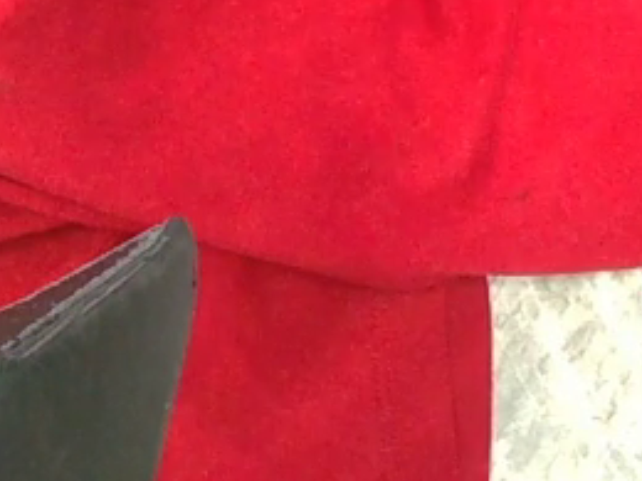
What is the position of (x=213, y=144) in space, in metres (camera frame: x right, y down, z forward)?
(-0.036, -0.034, 0.341)

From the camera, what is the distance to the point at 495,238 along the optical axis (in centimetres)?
34.9

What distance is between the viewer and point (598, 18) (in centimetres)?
37.7

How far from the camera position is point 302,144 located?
34.6 cm

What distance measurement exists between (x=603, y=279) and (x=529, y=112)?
0.230 feet

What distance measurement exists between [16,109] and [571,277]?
203 millimetres

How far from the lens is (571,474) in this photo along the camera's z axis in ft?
1.130

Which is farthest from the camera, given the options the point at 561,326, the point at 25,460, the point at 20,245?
the point at 561,326

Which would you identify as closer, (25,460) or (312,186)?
(25,460)

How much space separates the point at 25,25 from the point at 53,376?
0.837 ft

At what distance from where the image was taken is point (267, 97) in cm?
34.7

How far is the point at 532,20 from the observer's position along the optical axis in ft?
1.222

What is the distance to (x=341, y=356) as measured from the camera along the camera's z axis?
0.336 meters

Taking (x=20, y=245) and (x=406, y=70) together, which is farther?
(x=406, y=70)

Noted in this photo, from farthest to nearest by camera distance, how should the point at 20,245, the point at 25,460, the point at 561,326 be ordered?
the point at 561,326, the point at 20,245, the point at 25,460

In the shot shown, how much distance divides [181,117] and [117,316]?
0.225 meters

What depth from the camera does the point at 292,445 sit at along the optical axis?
328 mm

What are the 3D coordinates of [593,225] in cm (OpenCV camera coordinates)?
(10.3, -0.5, 35.7)

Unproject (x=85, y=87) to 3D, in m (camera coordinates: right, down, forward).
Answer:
(-0.079, -0.052, 0.336)

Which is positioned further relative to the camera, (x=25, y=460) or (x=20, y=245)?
(x=20, y=245)

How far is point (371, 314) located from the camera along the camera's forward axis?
34.0 centimetres

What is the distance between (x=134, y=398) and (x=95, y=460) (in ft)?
0.044

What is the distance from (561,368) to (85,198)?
17.6cm
